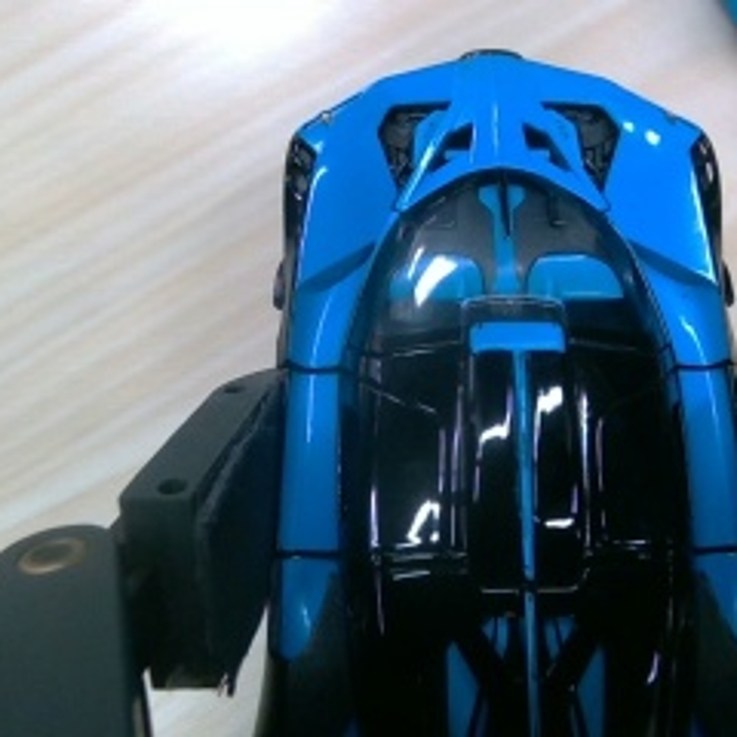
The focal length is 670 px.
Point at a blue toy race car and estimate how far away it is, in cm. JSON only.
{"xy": [514, 591], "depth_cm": 7.6}
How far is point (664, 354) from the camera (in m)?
0.085
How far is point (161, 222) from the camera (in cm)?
15.4
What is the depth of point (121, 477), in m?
0.135
